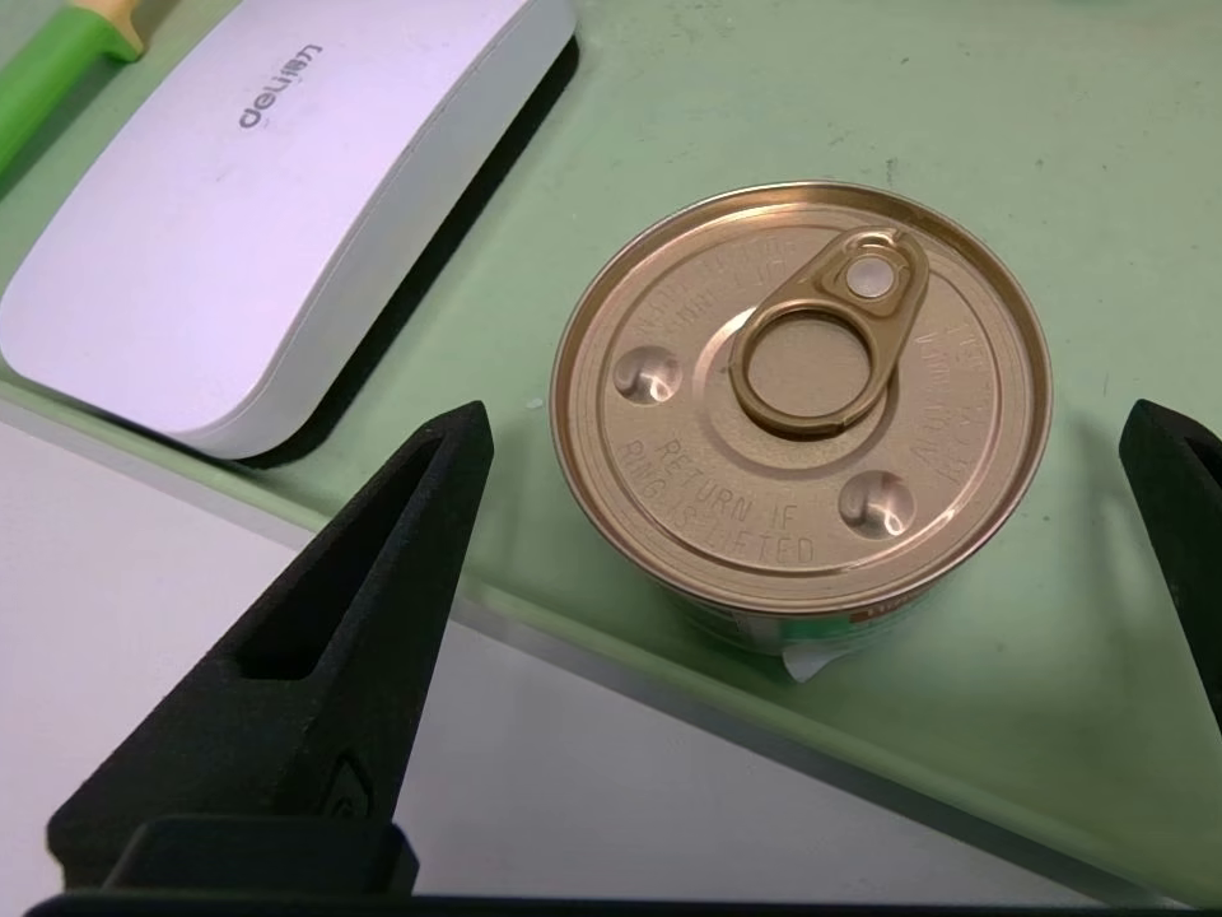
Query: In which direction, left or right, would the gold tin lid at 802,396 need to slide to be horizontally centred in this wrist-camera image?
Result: left
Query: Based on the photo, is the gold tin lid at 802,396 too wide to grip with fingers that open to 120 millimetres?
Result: No.
